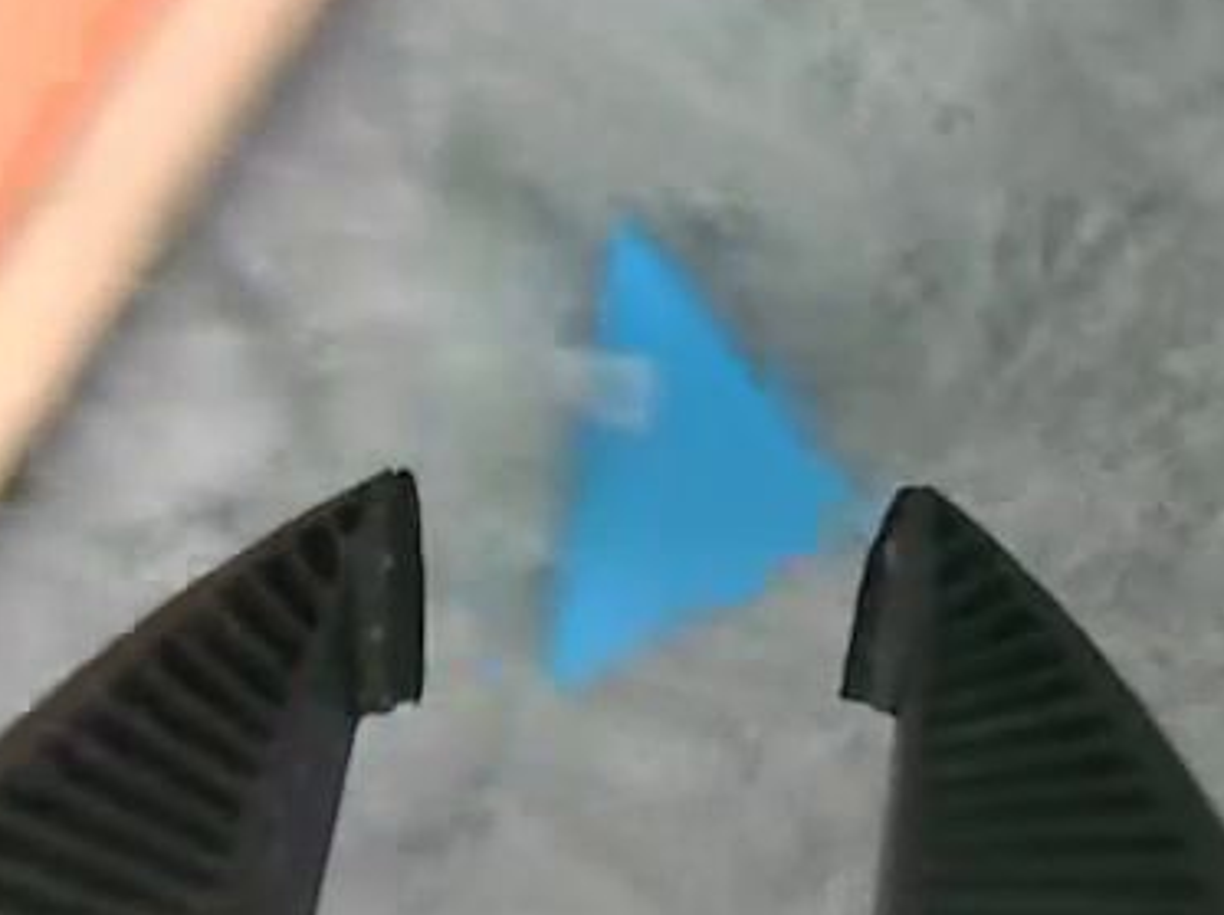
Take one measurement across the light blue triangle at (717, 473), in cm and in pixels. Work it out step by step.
Actual size: about 2.9 cm
Edges: (570, 448), (851, 497)
Size in pixels = sqrt((851 - 570)^2 + (497 - 448)^2) = 285 px
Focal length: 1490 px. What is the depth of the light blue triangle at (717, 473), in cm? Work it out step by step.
Depth = focal length * actual size / size in pixels = 1490 * 2.9 / 285 = 15.2 cm
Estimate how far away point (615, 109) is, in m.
0.133
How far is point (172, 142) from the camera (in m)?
0.121
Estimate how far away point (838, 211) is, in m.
0.137
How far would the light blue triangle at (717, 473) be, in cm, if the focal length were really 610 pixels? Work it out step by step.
Depth = focal length * actual size / size in pixels = 610 * 2.9 / 285 = 6.2 cm
